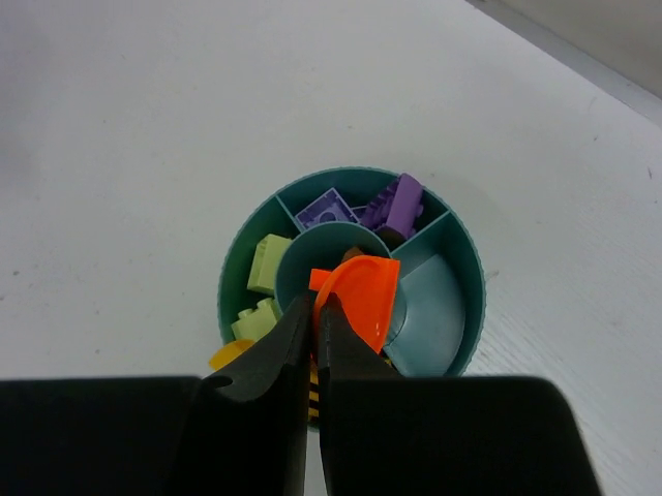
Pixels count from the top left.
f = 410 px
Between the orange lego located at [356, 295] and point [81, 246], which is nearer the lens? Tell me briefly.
Pretty sure it's the orange lego located at [356, 295].
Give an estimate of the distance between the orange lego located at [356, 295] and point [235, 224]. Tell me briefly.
My estimate is 22.4 centimetres.
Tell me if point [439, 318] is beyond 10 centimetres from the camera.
yes
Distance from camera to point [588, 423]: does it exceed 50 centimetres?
no
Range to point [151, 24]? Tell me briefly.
Maybe 45.0 centimetres.
